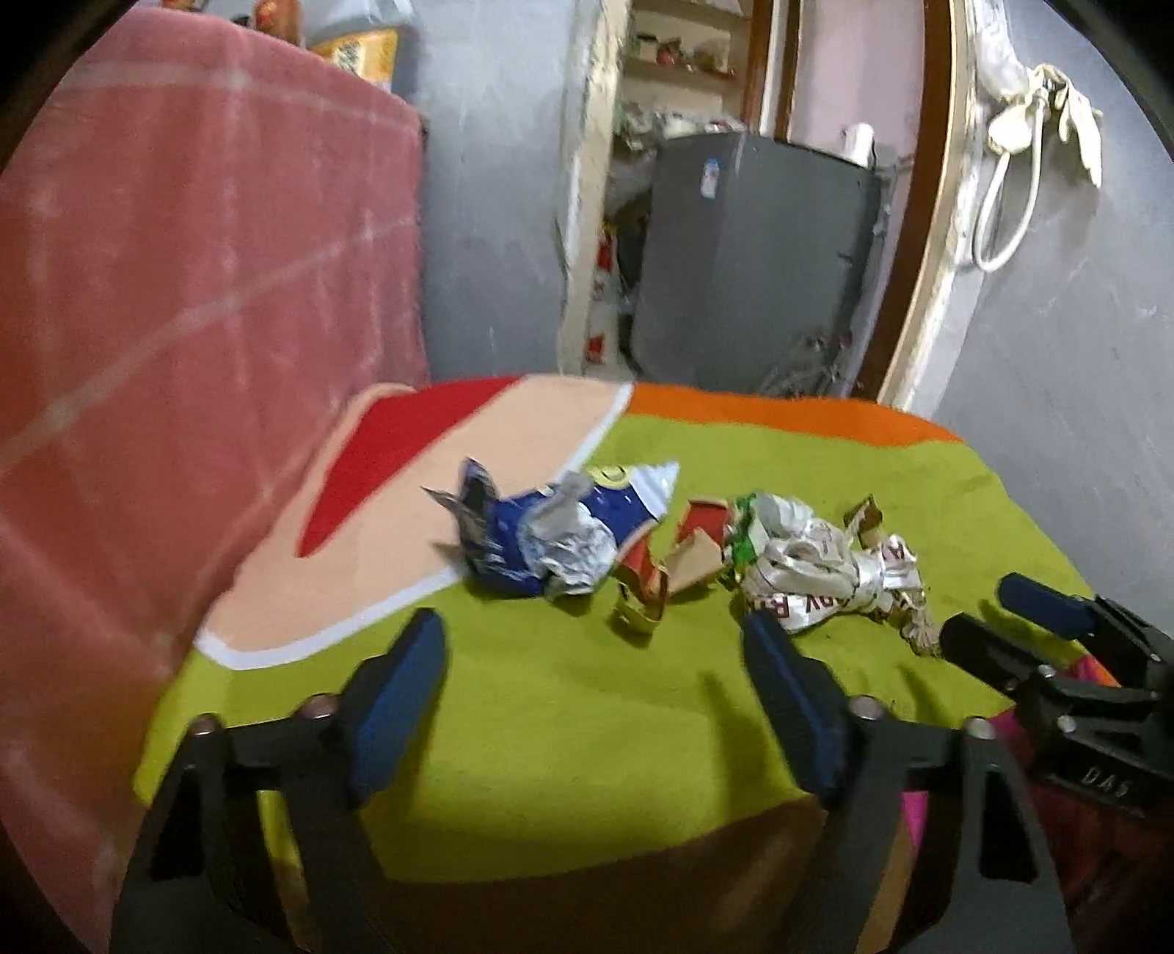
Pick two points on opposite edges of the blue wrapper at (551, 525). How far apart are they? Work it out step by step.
Real size: about 3.9 cm
Endpoints: (550, 595), (552, 483)
Apparent size = sqrt((552 - 550)^2 + (595 - 483)^2) = 112 px
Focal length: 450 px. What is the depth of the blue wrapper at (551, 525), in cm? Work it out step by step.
Distance from the camera = focal length * real size / apparent size = 450 * 3.9 / 112 = 15.7 cm
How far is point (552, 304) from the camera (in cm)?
60.9
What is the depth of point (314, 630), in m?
0.123
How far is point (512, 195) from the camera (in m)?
0.497
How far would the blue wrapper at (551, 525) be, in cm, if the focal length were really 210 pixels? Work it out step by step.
Distance from the camera = focal length * real size / apparent size = 210 * 3.9 / 112 = 7.3 cm
